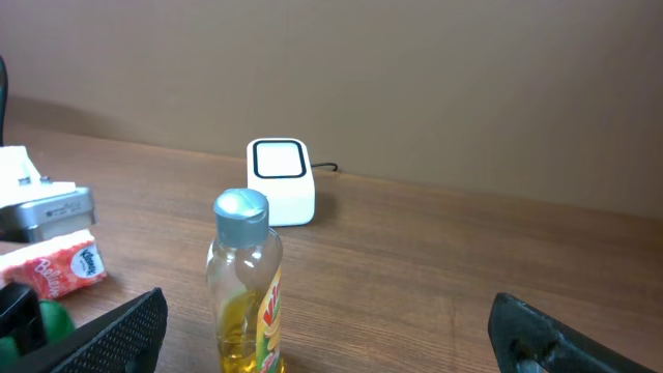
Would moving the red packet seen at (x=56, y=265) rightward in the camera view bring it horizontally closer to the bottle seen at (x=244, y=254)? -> yes
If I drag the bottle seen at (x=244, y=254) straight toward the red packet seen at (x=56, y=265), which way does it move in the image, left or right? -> left
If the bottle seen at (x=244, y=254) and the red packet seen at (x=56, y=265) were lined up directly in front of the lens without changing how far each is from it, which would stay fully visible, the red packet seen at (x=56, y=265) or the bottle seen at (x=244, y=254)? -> the bottle
